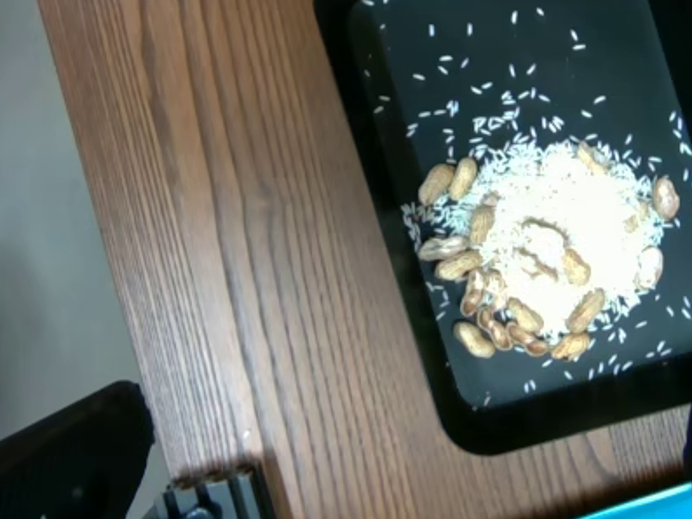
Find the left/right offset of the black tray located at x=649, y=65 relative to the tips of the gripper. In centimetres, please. Should be 12.9 centimetres right.
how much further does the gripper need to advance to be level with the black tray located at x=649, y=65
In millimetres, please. Estimated 251 millimetres.
